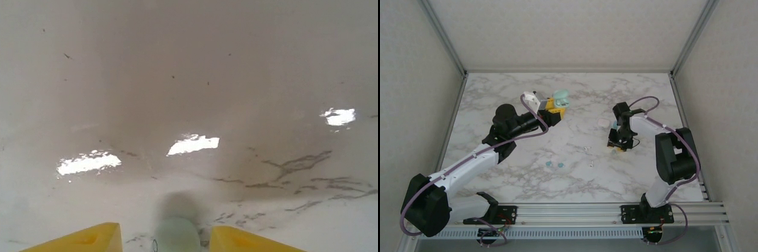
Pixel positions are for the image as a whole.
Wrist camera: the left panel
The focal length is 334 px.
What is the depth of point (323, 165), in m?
0.092
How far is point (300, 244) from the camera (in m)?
0.107
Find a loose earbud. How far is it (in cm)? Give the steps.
Pixel: (175, 247)
Endpoints: (151, 248), (201, 248)
Size in pixels = 201 - 151 = 50 px
Actual size: about 1.6 cm
Depth = focal length * actual size / size in pixels = 334 * 1.6 / 50 = 10.7 cm
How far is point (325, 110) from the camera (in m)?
0.085
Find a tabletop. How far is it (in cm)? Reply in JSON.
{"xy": [164, 32], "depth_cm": 8.2}
